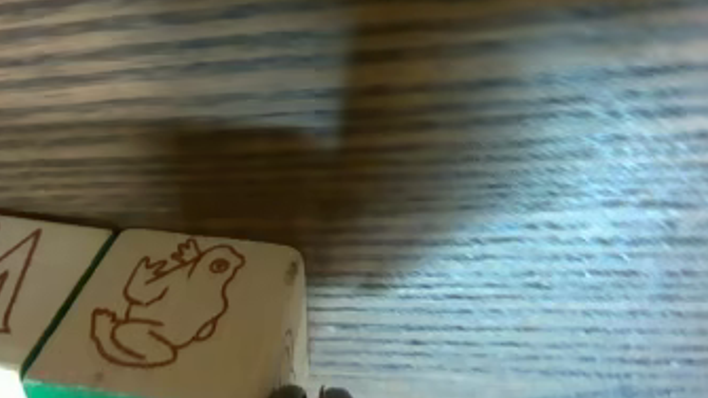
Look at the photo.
Operator: Estimate how far the spot at pixel (518, 149) lies from the spot at pixel (690, 43) in the physical scene.
Robot: 2.2 centimetres
Operator: Give an estimate of the distance between the spot at pixel (434, 87) and the spot at pixel (649, 333).
Robot: 5.0 centimetres
Operator: Distance of the spot at pixel (649, 333) from the lens?
Robot: 10.3 centimetres
Operator: distance camera the spot at pixel (434, 87)
Robot: 8.5 centimetres
Operator: At what distance from the camera does the spot at pixel (662, 392) appear?
Robot: 11.0 centimetres
Operator: What's the distance from my viewpoint to the spot at pixel (518, 149)?
Robot: 8.8 centimetres
Operator: Along the viewing direction, how far away is the spot at pixel (567, 130)?
Robot: 8.6 centimetres
Operator: What's the range from the camera to the spot at pixel (690, 43)?
Robot: 7.7 centimetres
